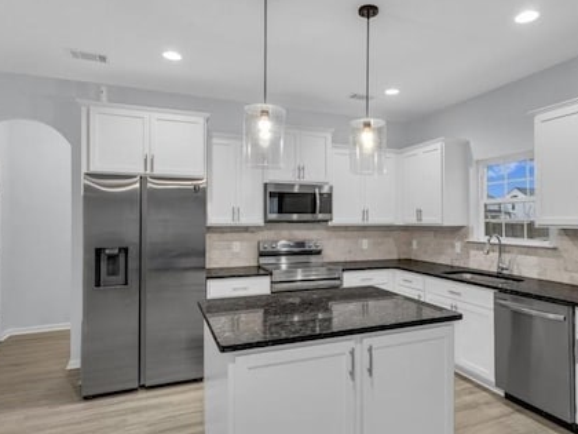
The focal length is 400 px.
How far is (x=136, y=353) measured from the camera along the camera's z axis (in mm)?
3666

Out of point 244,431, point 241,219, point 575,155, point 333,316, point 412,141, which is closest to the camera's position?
point 244,431

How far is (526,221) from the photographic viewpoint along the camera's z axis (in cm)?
362

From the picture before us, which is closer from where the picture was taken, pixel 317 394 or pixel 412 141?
pixel 317 394

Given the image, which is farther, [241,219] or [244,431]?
[241,219]

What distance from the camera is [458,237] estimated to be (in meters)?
4.37

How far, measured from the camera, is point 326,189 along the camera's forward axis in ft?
15.1

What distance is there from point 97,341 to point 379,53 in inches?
131

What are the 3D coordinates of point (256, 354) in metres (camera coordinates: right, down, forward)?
(-0.13, 0.60, 1.78)

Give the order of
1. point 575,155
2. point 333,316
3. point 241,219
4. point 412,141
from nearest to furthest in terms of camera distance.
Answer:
point 333,316 < point 575,155 < point 241,219 < point 412,141

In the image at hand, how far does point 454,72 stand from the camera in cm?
355

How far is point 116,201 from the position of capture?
3.63 meters

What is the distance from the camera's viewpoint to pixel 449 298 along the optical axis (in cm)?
366

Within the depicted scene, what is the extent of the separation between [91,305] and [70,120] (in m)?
1.80

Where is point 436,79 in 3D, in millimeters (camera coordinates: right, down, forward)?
(1433, -1320, 3747)

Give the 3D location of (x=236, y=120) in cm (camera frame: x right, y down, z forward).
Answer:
(-57, -108, 464)

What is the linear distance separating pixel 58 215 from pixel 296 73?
3.84 meters

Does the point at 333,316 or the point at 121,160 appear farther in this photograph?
the point at 121,160

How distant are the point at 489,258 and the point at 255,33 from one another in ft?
10.0

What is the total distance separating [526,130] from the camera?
11.5 ft

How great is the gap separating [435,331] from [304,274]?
2.19 metres

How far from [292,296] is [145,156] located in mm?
1974

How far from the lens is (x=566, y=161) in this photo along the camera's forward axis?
278 cm
